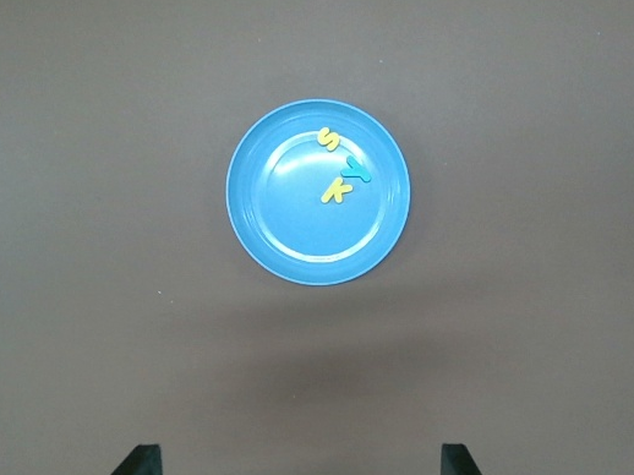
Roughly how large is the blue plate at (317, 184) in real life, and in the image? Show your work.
Actual size ≈ 19.7 cm
Edges: (318, 99), (318, 284)
Apparent size = 284 - 99 = 185 px
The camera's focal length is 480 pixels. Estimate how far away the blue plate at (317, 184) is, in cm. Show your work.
Depth = focal length · actual size / apparent size = 480 · 19.7 / 185 = 51.1 cm
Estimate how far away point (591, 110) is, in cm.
51.0
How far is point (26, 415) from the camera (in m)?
0.580
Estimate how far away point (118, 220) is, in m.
0.537
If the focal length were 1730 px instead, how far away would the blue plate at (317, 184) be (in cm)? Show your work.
Depth = focal length · actual size / apparent size = 1730 · 19.7 / 185 = 184.2 cm
